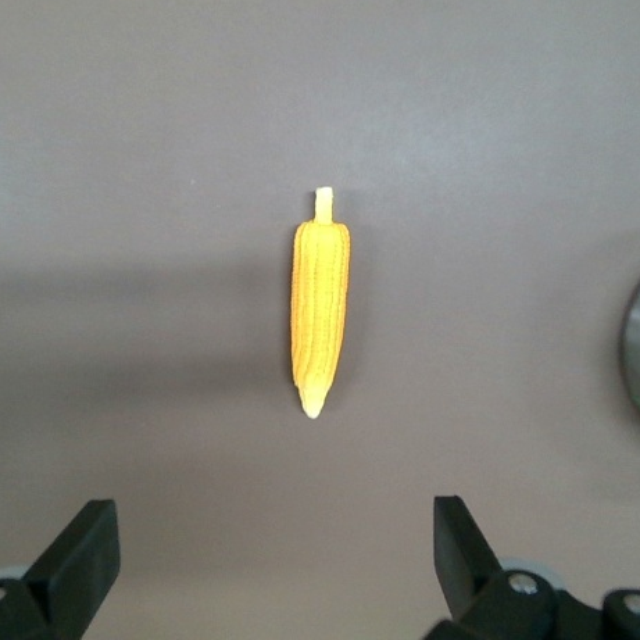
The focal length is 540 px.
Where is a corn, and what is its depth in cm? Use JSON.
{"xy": [321, 299], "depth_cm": 44.4}
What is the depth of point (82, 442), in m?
0.52
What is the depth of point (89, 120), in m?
0.47
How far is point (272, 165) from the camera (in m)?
0.47
